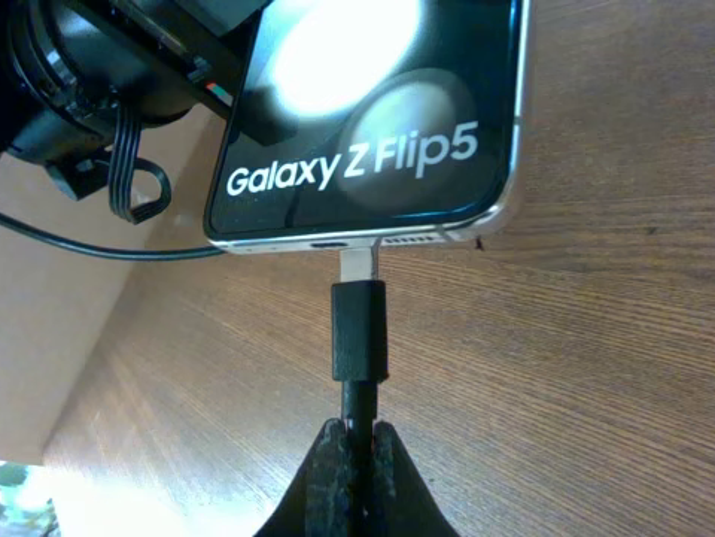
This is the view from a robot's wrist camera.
Operator: The charger at x=358, y=331: more than 4.1 cm from the lens or not? Reply YES or NO.
Robot: YES
Operator: Camera-to-phone at x=371, y=120 range?
Robot: 9.2 cm from the camera.
Operator: How far is pixel x=35, y=461 from me, looking through this camera?
Robot: I'd estimate 67.4 cm.
Operator: What distance is pixel x=563, y=400 from the camera at?
Robot: Somewhere near 20.7 cm.
Operator: How far away from the viewer does pixel x=687, y=281 sit?
Robot: That's 19.2 cm.
Operator: For this image, is pixel x=392, y=351 less than 13 cm away from the camera? Reply YES or NO.
Robot: NO
Operator: What's nearer the camera in this picture, pixel x=417, y=36 or pixel x=405, y=418?
Robot: Pixel x=417, y=36 is the nearer one.
Operator: What's the depth of pixel x=593, y=84 in this frame?
Robot: That's 26.7 cm.
